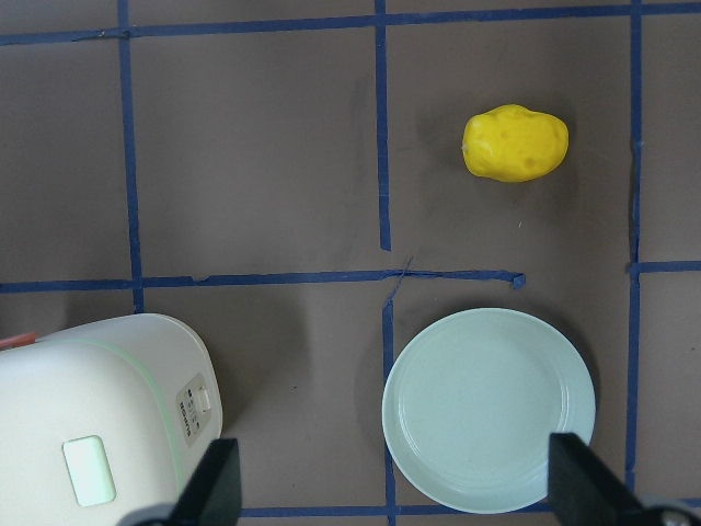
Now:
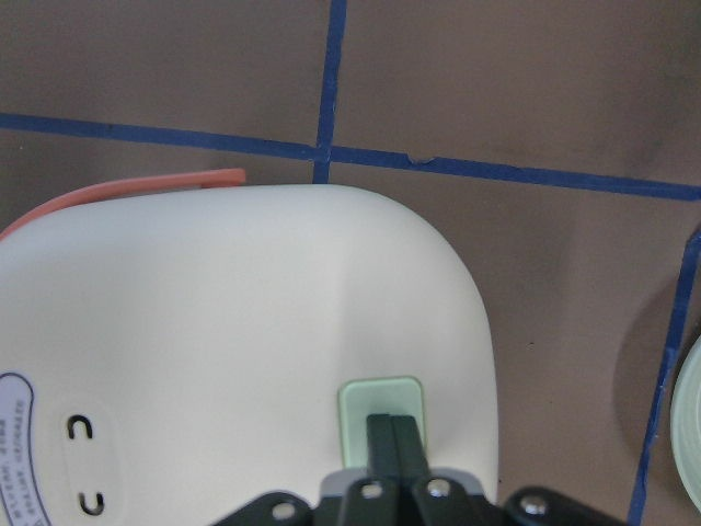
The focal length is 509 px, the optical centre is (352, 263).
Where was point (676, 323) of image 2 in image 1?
[387, 361]
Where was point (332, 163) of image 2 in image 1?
[144, 289]
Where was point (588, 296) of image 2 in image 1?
[325, 351]
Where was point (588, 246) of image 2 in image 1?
[318, 318]
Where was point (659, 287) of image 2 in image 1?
[371, 338]
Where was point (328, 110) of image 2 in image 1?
[136, 255]
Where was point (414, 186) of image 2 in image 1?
[199, 296]
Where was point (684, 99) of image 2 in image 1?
[360, 216]
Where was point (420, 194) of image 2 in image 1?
[204, 300]
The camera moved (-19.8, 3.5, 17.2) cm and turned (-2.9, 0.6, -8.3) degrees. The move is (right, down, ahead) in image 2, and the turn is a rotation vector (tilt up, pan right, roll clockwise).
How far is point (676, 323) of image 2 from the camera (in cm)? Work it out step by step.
In image 1: (387, 361)
Lens distortion: small
Without the rotation = (387, 361) rotated by (2.9, -0.6, 8.3) degrees = (369, 338)
Shift in x = 369 - 676 = -307 px
Pixels from centre = 369 - 352 = 17 px
Depth = (focal length × move right - pixels from centre × move ahead) / shift = (509 × (-19.8) - 17 × 17.2) / (-307) = (-10078.2 - 292.4) / (-307) = -10370.6 / (-307) = 33.8 cm
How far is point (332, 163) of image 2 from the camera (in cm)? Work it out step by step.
In image 1: (144, 289)
Lens distortion: small
Without the rotation = (144, 289) rotated by (2.9, -0.6, 8.3) degrees = (138, 233)
Shift in x = 138 - 332 = -194 px
Pixels from centre = 138 - 352 = -214 px
Depth = (focal length × move right - pixels from centre × move ahead) / shift = (509 × (-19.8) - (-214) × 17.2) / (-194) = (-10078.2 - (-3680.8)) / (-194) = -6397.4 / (-194) = 33.0 cm
